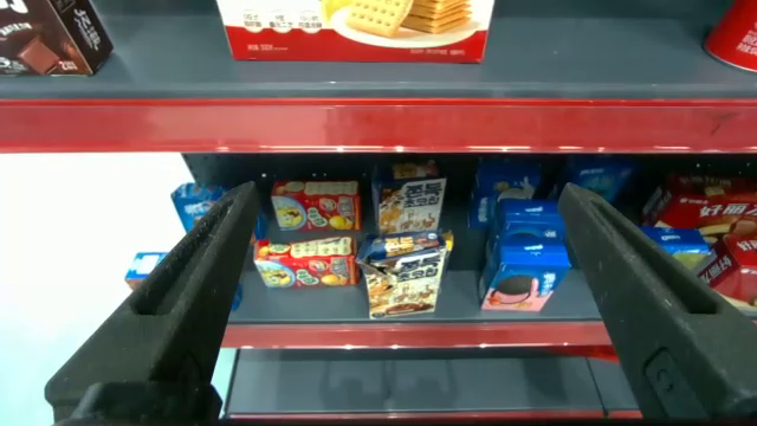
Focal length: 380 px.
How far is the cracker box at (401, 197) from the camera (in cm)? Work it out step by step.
Actual size ≈ 10.8 cm
Edge pixels: (374, 199), (444, 195)
Size in pixels = √((444 - 374)² + (199 - 195)²) = 70 px
Depth = focal length × actual size / size in pixels = 380 × 10.8 / 70 = 58.6 cm
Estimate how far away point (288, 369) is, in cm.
85.8
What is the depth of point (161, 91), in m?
0.24
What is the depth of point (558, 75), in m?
0.29
